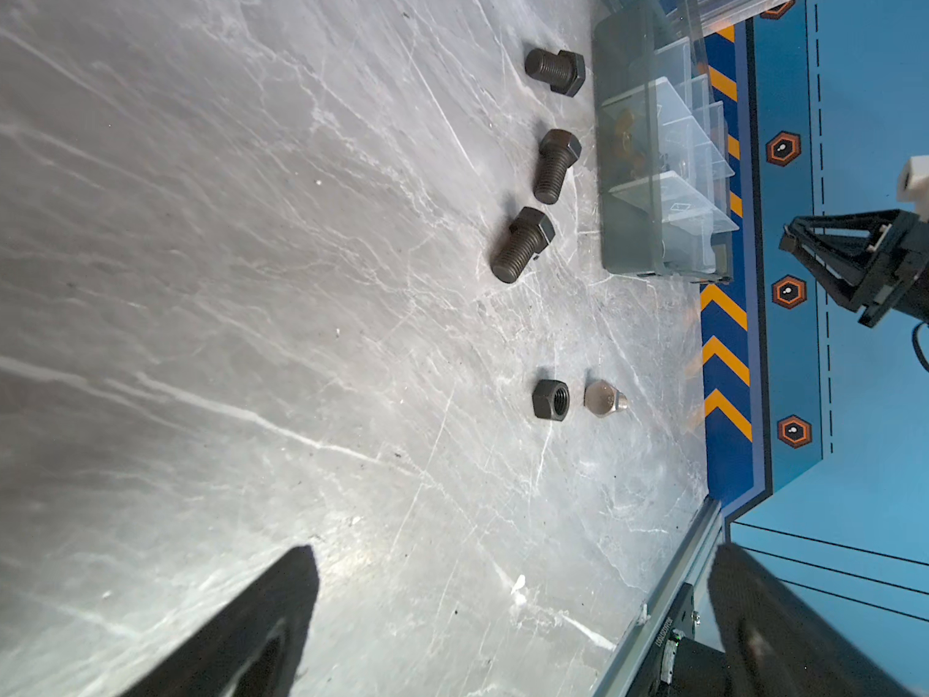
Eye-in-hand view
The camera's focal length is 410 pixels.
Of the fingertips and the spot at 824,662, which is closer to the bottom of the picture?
The spot at 824,662 is nearer the bottom of the picture than the fingertips.

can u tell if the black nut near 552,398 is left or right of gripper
From what I can see, right.

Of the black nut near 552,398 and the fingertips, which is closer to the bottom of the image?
The fingertips are nearer the bottom of the image than the black nut near 552,398.

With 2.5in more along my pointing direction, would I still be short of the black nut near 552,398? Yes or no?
Yes

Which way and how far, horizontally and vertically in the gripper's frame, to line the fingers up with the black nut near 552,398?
The gripper should go 1.0in right and 2.4in down.

